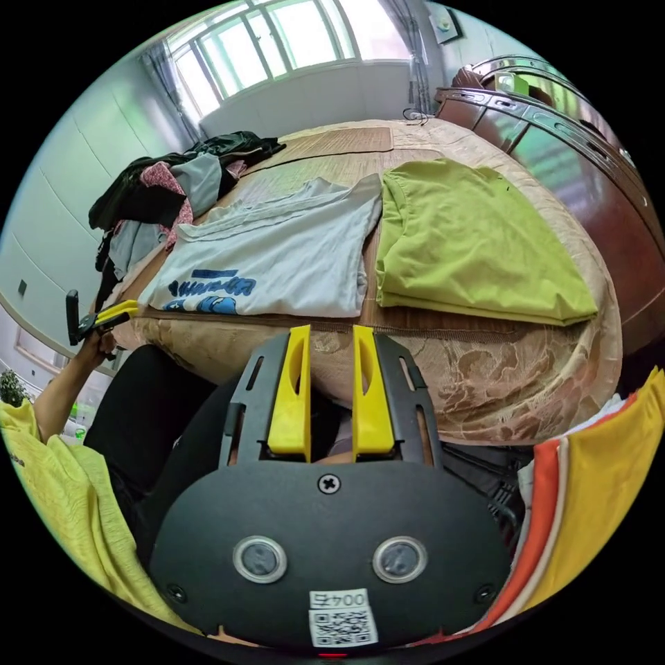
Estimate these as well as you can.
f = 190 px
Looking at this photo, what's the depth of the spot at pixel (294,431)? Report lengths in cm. About 6.3 cm.
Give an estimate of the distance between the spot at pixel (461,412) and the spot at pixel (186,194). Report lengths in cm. That's roughly 108.3 cm.
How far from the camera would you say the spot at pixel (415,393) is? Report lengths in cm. I'd say 7.6 cm.
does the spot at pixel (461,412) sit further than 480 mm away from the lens No.
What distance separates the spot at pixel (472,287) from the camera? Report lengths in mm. Maybe 189 mm.
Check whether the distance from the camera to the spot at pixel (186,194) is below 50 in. Yes.
